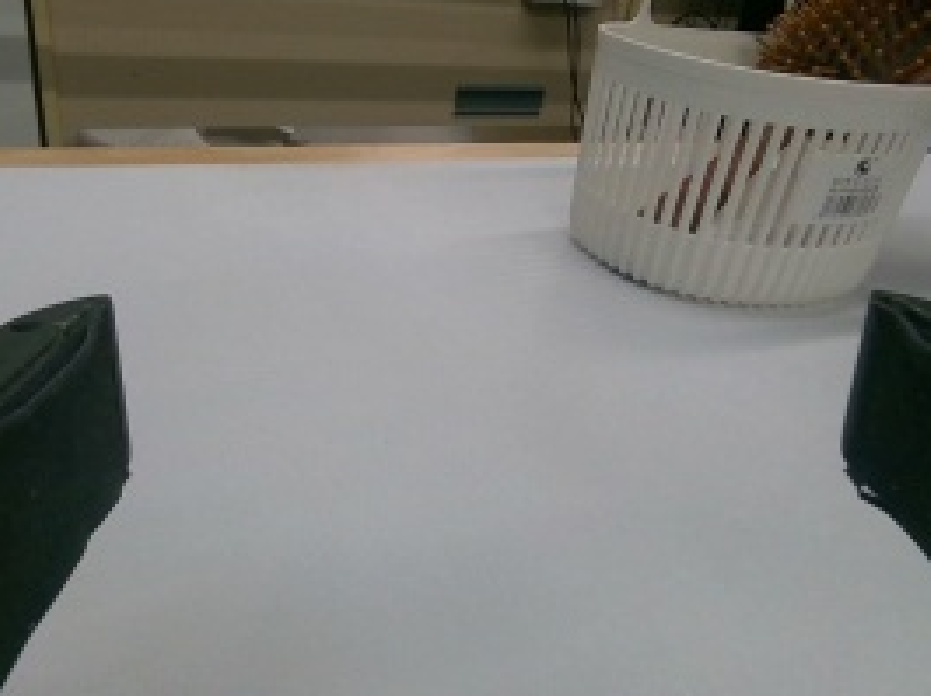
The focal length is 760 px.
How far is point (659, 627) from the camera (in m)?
0.179
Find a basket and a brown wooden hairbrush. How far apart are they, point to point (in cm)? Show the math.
Basket: at (750, 162), depth ≈ 30.2 cm
Brown wooden hairbrush: at (890, 26), depth ≈ 33.6 cm
Gap across the image ≈ 10.3 cm
Depth gap = 33.6 - 30.2 = 3.4 cm
Distance = √(gap across the image² + depth gap²) = √(10.3² + 3.4²) = 10.8 cm
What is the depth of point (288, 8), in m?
1.392
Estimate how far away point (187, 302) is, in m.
0.292
